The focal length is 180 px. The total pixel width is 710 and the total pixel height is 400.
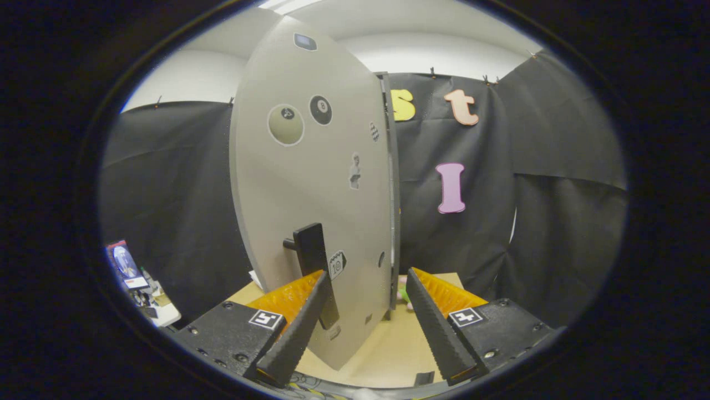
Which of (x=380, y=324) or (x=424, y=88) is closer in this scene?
(x=380, y=324)

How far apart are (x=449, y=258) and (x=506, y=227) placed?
414 mm

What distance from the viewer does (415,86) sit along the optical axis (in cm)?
77.6

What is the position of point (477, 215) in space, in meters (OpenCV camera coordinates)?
(0.634, 0.086, 0.814)

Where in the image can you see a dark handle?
[315,266]

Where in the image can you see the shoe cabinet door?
[310, 183]

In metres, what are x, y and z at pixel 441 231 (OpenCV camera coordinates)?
(0.440, 0.186, 0.888)

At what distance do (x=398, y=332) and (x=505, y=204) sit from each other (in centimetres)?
90.1

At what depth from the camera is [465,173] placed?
2.615ft

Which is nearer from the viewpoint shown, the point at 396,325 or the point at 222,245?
the point at 396,325

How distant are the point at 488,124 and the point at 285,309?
3.688 ft

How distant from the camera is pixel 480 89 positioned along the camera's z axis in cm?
64.3

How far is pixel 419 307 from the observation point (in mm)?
106

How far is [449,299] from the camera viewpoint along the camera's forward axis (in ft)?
0.302

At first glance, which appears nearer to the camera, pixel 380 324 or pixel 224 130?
pixel 380 324

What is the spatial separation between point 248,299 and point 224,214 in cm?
60.7

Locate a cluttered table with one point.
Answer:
[161,314]

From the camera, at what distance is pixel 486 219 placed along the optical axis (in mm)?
798

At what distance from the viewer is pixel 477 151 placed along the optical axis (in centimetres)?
74.8

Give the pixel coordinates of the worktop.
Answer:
(388, 350)

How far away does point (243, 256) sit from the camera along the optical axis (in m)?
0.976
